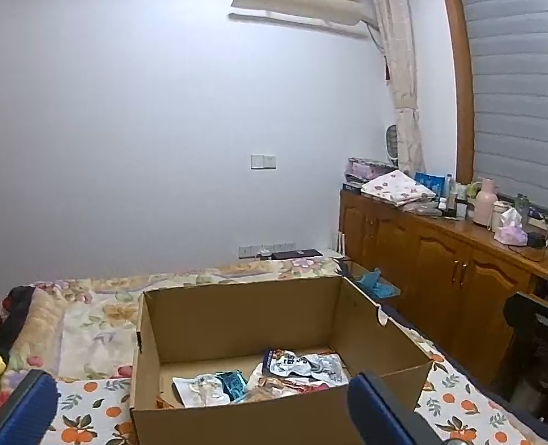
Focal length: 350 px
Operator: What depth would a depth sensor at the camera report for the point at 182,177? A rough figure will do.
Robot: roughly 209 centimetres
Operator: How much distance lies between the point at 182,177 and the point at 395,157, point to point? A rough figure will do.
Robot: roughly 149 centimetres
Operator: From the camera's point of view, which is nearer: the point at 450,138 or the point at 356,367?
Robot: the point at 356,367
